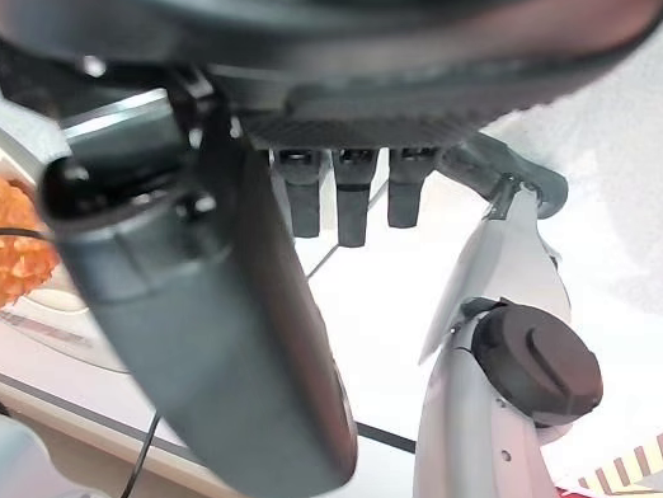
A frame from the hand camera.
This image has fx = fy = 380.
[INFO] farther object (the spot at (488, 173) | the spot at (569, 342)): the spot at (488, 173)
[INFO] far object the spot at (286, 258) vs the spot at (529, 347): the spot at (529, 347)
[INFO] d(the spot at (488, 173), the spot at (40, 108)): 561 mm
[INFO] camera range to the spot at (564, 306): 331 mm
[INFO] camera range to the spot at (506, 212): 456 mm
